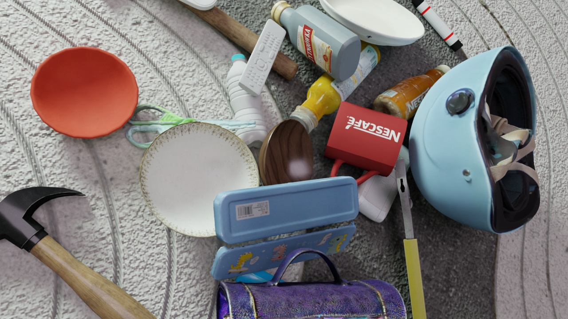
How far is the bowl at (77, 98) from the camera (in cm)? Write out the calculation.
Opposite edges: (30, 92), (138, 92)
Actual size across the line of sight: about 13.8 cm
Size in pixels = 138 - 30 = 108 px
Focal length: about 410 px
Depth = focal length * actual size / size in pixels = 410 * 13.8 / 108 = 52.4 cm
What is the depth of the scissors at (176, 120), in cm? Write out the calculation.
Opposite edges: (136, 107), (255, 125)
Actual size across the line of sight: about 16.0 cm
Size in pixels = sqrt((255 - 136)^2 + (125 - 107)^2) = 120 px
Depth = focal length * actual size / size in pixels = 410 * 16.0 / 120 = 54.7 cm
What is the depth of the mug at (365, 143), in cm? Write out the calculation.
Opposite edges: (380, 112), (358, 185)
Actual size across the line of sight: about 11.0 cm
Size in pixels = sqrt((380 - 358)^2 + (185 - 112)^2) = 76 px
Depth = focal length * actual size / size in pixels = 410 * 11.0 / 76 = 59.3 cm
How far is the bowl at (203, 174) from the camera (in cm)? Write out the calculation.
Opposite edges: (139, 179), (259, 179)
Actual size across the line of sight: about 15.4 cm
Size in pixels = 259 - 139 = 120 px
Depth = focal length * actual size / size in pixels = 410 * 15.4 / 120 = 52.6 cm
